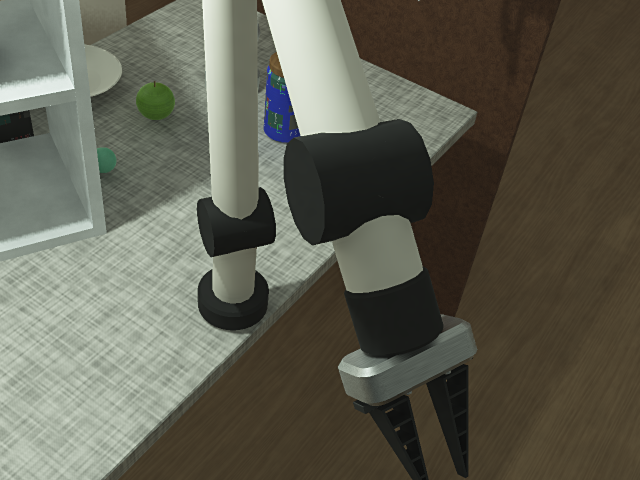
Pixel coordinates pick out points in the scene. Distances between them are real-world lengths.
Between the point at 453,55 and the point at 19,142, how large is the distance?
936 mm

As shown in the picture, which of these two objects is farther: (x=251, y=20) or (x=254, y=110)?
(x=254, y=110)

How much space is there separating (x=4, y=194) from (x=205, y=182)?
0.29 meters

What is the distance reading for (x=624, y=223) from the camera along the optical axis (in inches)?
103.43

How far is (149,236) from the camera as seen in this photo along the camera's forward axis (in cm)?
118.2

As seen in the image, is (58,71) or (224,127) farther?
(58,71)

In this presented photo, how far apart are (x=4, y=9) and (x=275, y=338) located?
4.055 ft

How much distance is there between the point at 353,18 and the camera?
73.39 inches

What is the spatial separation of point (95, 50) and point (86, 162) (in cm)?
47.0

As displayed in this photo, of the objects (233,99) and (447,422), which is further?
(233,99)

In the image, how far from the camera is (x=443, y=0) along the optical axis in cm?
170.4

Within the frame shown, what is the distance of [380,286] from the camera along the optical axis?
53.6cm

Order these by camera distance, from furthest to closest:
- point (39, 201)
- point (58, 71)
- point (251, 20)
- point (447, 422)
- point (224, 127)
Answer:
point (39, 201), point (58, 71), point (224, 127), point (251, 20), point (447, 422)

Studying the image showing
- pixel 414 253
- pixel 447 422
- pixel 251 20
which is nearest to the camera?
pixel 414 253

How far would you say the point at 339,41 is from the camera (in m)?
0.56

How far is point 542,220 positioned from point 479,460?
93.3 cm

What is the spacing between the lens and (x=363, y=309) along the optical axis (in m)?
0.54

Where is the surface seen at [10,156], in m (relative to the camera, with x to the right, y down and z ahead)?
(-0.474, -0.128, 1.248)

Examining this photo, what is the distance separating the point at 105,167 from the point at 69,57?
0.30m

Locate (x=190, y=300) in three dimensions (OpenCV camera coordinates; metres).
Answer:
(-0.175, 0.082, 1.104)

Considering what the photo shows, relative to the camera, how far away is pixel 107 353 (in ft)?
3.38

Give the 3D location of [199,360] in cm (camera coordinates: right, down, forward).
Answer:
(-15.3, 15.3, 103.5)

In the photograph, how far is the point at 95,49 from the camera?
1469 millimetres
